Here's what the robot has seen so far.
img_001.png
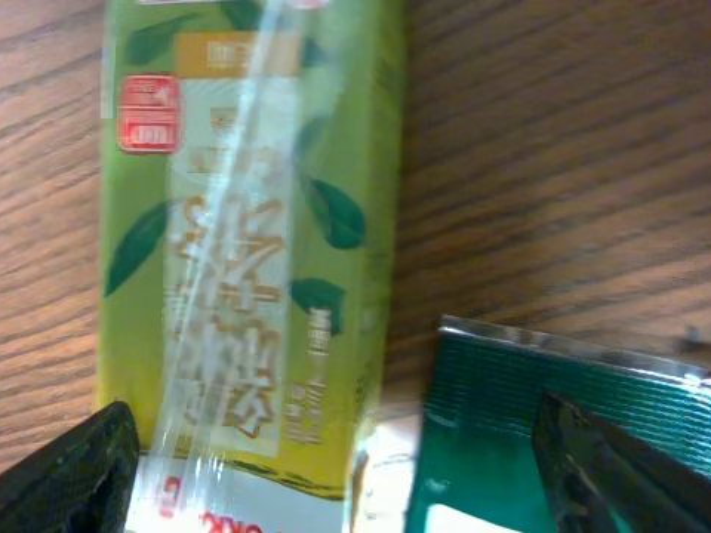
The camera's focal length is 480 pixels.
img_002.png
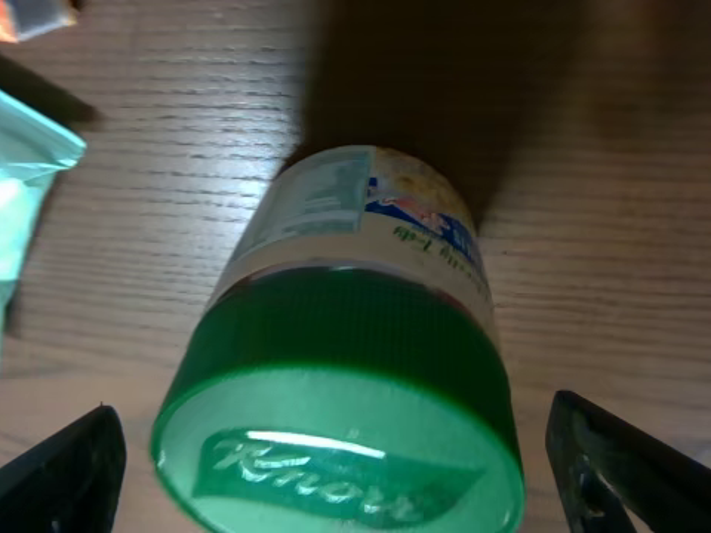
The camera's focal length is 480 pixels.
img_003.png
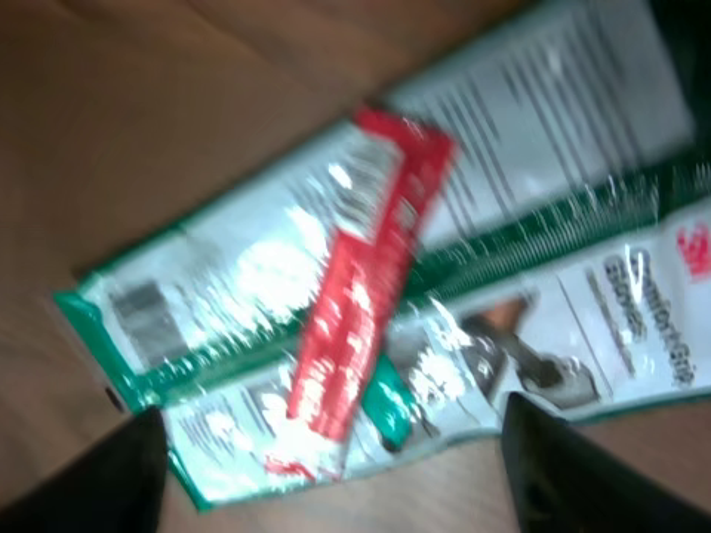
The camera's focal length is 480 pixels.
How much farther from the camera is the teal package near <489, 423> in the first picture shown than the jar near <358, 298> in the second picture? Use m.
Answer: 0.035
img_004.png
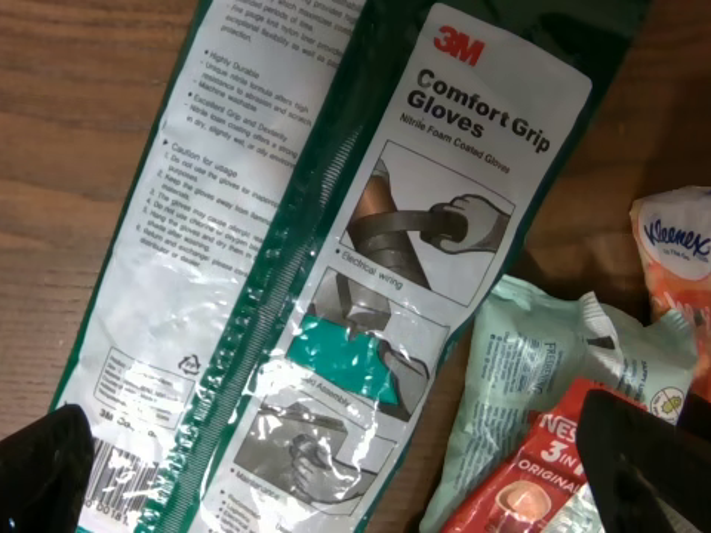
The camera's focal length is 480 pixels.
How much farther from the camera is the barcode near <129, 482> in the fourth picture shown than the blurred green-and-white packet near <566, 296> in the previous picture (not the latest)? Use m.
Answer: 0.032
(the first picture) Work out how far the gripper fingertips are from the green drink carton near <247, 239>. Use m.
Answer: 0.042
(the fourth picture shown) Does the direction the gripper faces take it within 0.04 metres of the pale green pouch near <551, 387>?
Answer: no
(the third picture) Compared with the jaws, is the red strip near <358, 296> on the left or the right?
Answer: right
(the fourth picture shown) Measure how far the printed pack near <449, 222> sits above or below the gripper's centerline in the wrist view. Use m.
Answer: up 0.017
